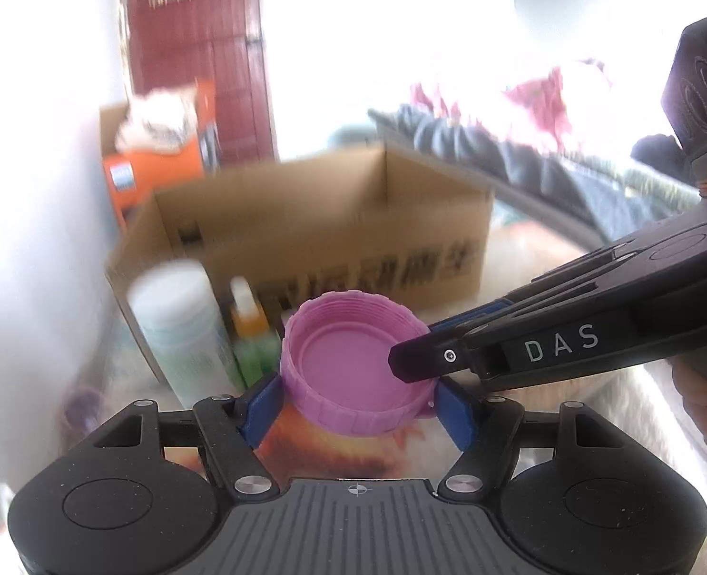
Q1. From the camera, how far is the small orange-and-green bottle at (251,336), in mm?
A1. 229 millimeters

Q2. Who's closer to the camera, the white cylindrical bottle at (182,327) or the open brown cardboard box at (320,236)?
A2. The white cylindrical bottle

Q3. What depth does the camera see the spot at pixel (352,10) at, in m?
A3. 1.620 meters

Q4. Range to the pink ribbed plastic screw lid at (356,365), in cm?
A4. 15.7 centimeters

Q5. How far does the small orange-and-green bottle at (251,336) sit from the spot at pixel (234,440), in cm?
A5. 15.8 centimeters

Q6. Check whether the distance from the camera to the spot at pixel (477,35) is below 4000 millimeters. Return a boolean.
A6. True

